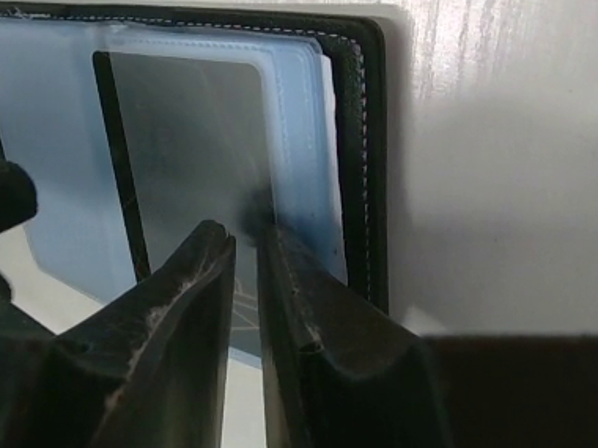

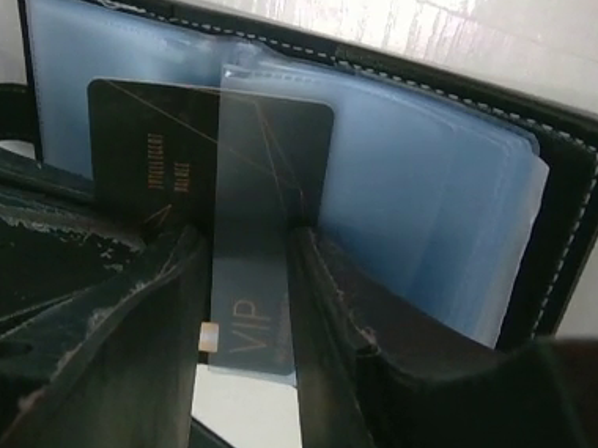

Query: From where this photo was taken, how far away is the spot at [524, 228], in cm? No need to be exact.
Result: 12
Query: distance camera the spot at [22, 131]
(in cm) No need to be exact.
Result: 19
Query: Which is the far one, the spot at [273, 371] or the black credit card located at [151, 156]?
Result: spot at [273, 371]
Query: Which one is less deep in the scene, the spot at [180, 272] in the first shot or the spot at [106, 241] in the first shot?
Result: spot at [180, 272] in the first shot
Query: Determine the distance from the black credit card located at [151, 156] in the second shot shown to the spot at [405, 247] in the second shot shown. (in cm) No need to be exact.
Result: 6
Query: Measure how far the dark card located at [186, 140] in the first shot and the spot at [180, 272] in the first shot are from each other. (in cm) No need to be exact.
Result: 6
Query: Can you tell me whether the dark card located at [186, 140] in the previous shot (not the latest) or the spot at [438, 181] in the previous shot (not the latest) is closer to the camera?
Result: spot at [438, 181] in the previous shot (not the latest)
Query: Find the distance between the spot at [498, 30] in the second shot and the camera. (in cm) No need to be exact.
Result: 11
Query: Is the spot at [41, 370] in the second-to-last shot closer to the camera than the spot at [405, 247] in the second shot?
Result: Yes
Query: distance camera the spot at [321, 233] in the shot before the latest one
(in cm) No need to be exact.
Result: 14
